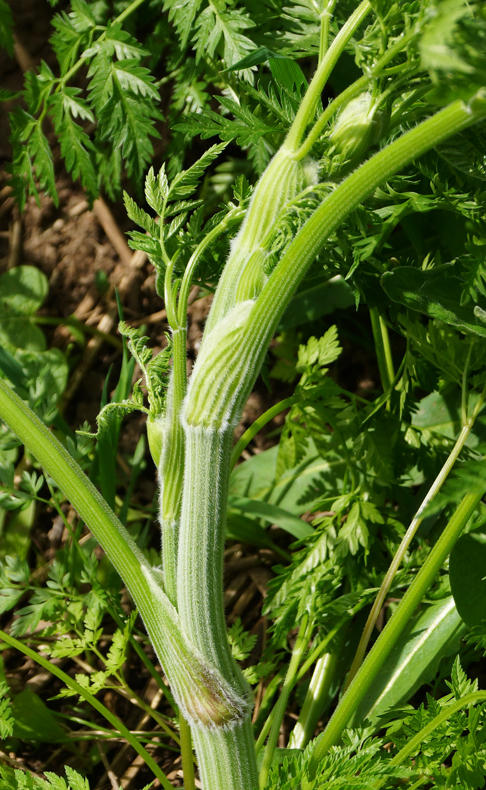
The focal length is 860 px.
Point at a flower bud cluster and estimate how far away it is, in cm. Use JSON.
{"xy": [358, 126], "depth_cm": 26.1}
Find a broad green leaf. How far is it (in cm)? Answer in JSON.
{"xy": [412, 659], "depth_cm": 35.0}
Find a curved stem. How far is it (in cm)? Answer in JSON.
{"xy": [353, 92], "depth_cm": 25.4}
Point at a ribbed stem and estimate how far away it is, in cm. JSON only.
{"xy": [173, 465], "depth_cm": 28.9}
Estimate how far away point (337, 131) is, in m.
0.264
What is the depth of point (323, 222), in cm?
23.8
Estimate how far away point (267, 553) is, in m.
0.440
